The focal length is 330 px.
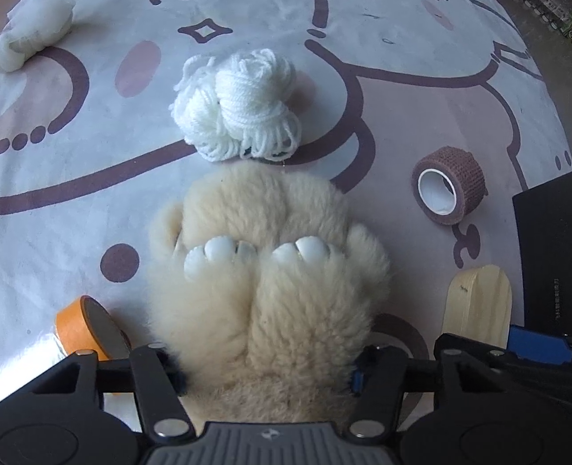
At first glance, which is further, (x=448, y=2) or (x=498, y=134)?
(x=448, y=2)

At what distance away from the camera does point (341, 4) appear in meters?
0.238

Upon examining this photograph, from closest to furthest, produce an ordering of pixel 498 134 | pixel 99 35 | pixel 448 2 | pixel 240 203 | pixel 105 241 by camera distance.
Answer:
pixel 240 203 < pixel 105 241 < pixel 99 35 < pixel 498 134 < pixel 448 2

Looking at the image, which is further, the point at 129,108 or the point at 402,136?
the point at 402,136

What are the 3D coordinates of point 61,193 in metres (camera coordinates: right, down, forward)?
(-0.126, -0.024, 0.156)

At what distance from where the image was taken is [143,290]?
15.6 centimetres

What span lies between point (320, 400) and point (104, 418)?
6.6cm

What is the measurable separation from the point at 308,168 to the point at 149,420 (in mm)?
158

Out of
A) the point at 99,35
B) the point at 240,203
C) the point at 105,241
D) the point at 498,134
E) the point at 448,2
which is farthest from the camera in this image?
the point at 448,2

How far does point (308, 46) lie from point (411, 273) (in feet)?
0.561

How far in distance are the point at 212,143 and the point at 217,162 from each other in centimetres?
1.5

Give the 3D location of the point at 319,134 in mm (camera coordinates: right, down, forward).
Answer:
(21, -60, 198)

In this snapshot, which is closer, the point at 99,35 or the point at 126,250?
the point at 126,250

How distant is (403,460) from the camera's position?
0.048 m

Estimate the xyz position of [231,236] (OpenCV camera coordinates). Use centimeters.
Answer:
(-1.9, 0.1, 11.3)

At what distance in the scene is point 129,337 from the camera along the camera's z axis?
149 millimetres

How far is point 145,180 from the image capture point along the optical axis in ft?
0.552

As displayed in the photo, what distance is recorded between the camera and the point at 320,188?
0.442 ft

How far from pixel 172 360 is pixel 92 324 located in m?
0.048

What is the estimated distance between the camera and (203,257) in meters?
0.105

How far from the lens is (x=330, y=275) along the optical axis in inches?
4.06

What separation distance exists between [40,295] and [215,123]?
5.20 inches

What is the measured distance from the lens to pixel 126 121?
174mm
